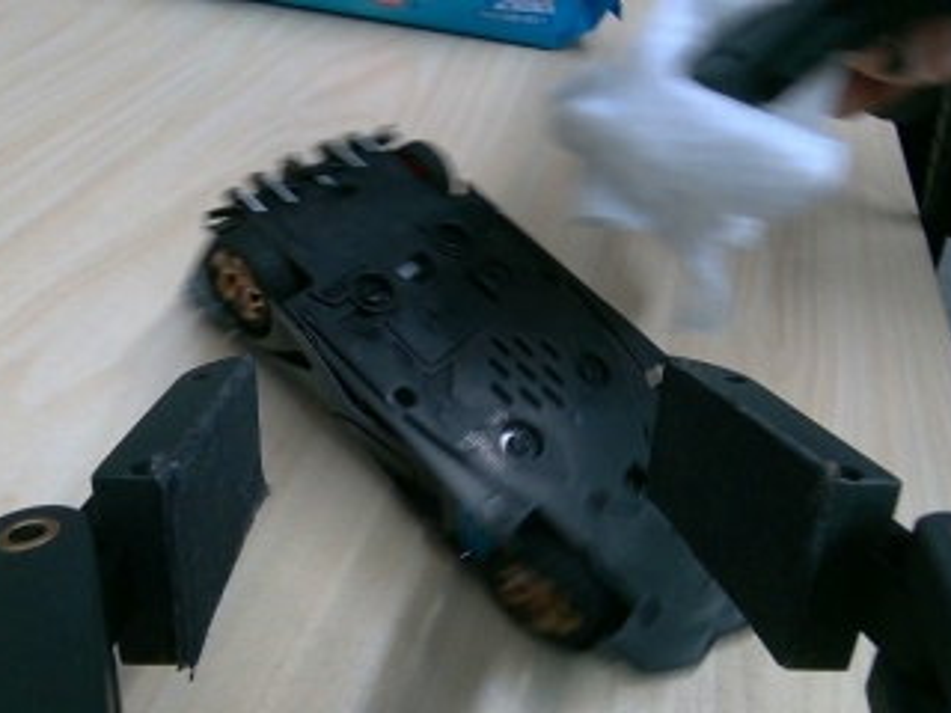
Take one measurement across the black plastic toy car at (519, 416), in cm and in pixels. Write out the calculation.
True size ≈ 13.7 cm
Endpoints: (278, 175), (732, 629)
Size in pixels = √((732 - 278)² + (629 - 175)²) = 642 px
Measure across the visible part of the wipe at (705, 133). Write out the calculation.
True size ≈ 4.2 cm
Endpoints: (631, 48), (779, 219)
Size in pixels = √((779 - 631)² + (219 - 48)²) = 226 px
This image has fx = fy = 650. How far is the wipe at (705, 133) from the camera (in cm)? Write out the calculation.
Depth = focal length · true size / size in pixels = 650 · 4.2 / 226 = 12.1 cm
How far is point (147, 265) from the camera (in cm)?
18.1
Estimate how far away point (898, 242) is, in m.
0.271
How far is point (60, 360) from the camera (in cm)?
15.7
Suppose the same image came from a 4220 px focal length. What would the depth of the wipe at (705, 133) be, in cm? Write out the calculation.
Depth = focal length · true size / size in pixels = 4220 · 4.2 / 226 = 78.4 cm
